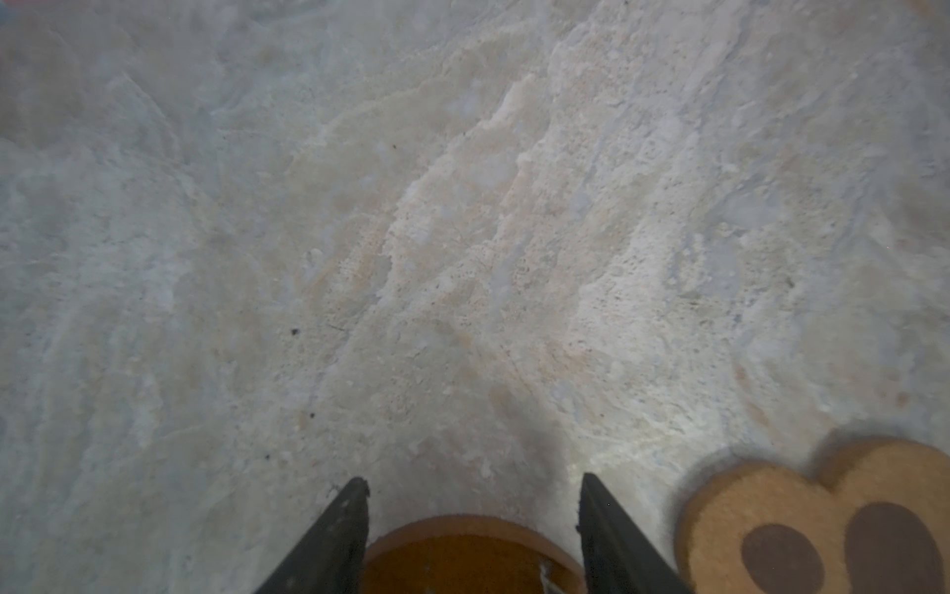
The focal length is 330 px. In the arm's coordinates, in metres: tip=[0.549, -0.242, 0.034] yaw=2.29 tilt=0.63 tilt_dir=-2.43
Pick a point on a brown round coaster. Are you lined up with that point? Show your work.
Brown round coaster: pixel (463, 556)
Where the gripper would land if lowered vertically: (468, 479)
Error right in the picture ≈ -0.002 m
Error up in the picture ≈ -0.016 m
Picture right, in the arm's axes = (cos(yaw), sin(yaw)) = (cos(2.29), sin(2.29)) = (-0.659, 0.752)
Picture up, in the arm's axes = (-sin(yaw), cos(yaw)) = (-0.752, -0.659)
Move = error right · picture right + error up · picture up = -0.002 · (-0.659, 0.752) + (-0.016) · (-0.752, -0.659) = (0.013, 0.009) m
Target = tip + move = (0.549, -0.242) + (0.013, 0.009) = (0.562, -0.233) m
Length of the move = √(0.013² + 0.009²) = 0.016 m
Lined up (within 0.02 m)? 0.016 < 0.02, so yes
